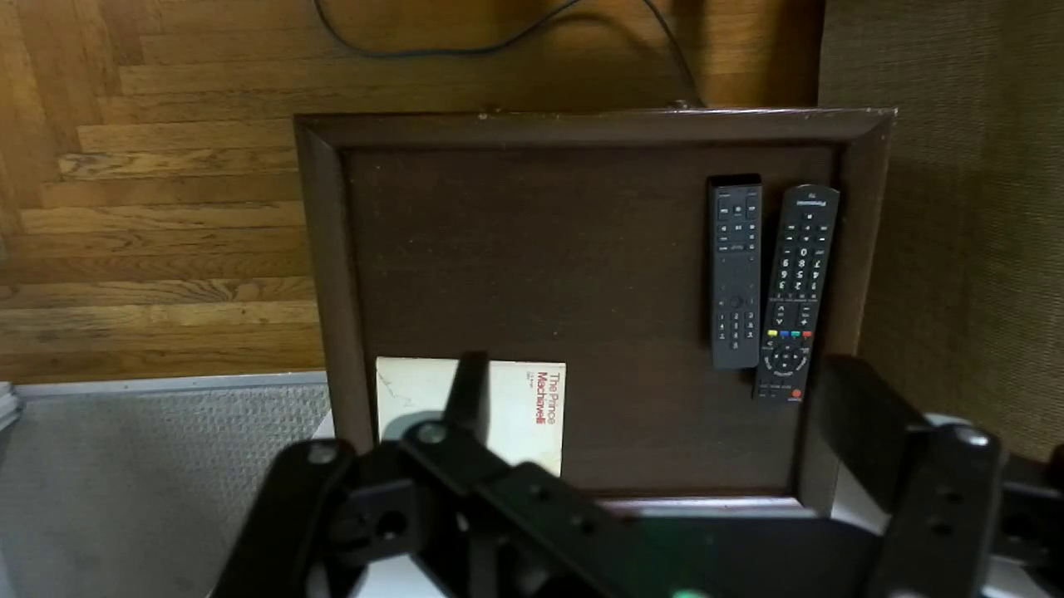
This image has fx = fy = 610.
**Question:** Is the black Panasonic remote small enough across to fit a 0.1 m opening? Return a boolean.
**Answer:** true

**Question:** Can you tell how far the book is from the camera? Report lengths in meters.
**Answer:** roughly 0.622 m

**Question:** Give a pixel on a plainer black remote, and its distance along the optical axis in meters.
**Answer:** (736, 270), 0.555 m

